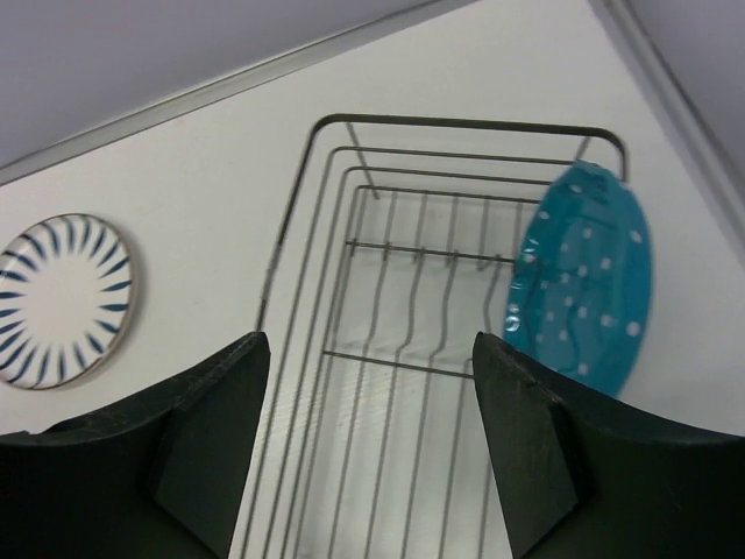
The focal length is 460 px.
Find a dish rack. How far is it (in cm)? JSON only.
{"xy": [410, 210], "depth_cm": 47.3}
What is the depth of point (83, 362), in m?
0.49
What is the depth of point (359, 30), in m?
0.56
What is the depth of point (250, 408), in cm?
13.0
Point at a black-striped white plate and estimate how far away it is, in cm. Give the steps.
Location: (65, 270)
Endpoints: (67, 214), (67, 381)
Apparent span = 381 − 214 = 167 px
Physical span ≈ 19.7 cm
Depth = focal length × physical span / apparent span = 460 × 19.7 / 167 = 54.3 cm
